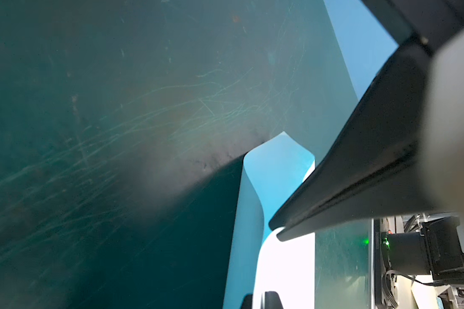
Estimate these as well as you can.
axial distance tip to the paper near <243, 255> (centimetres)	4
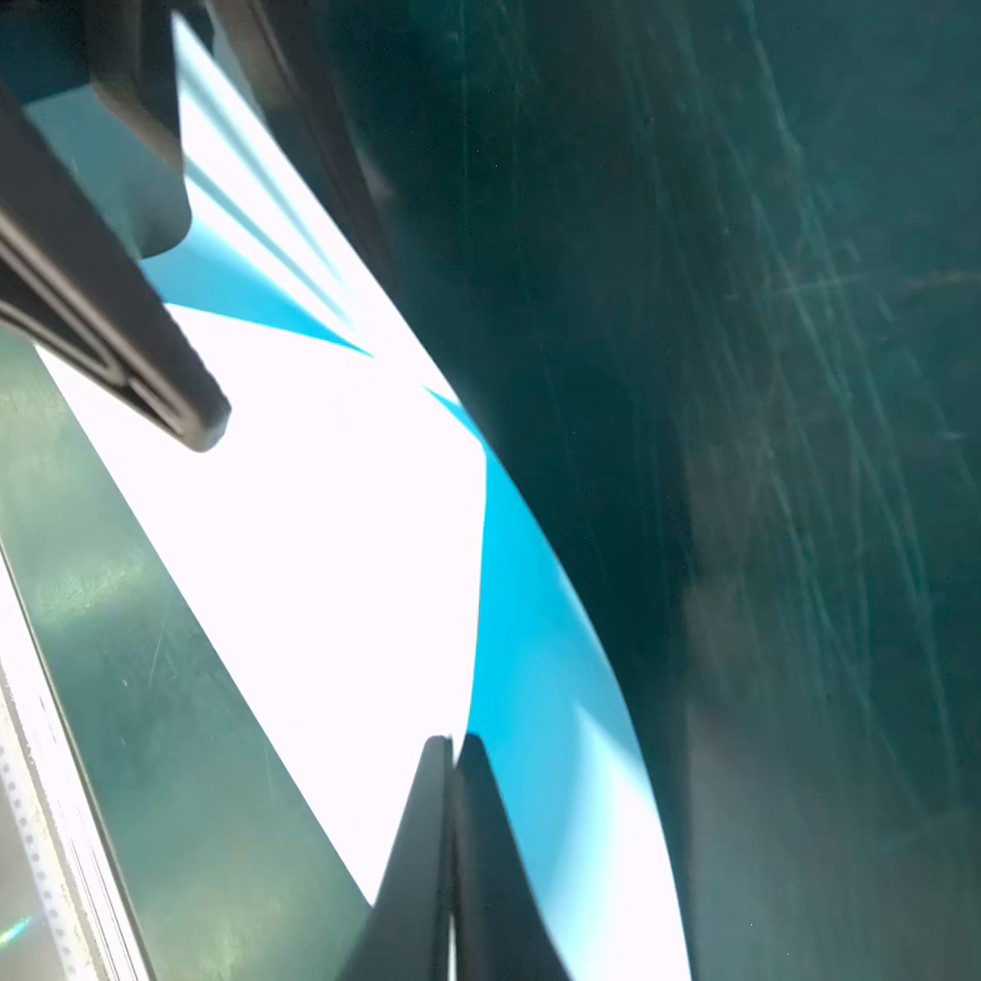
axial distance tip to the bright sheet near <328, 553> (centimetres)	6
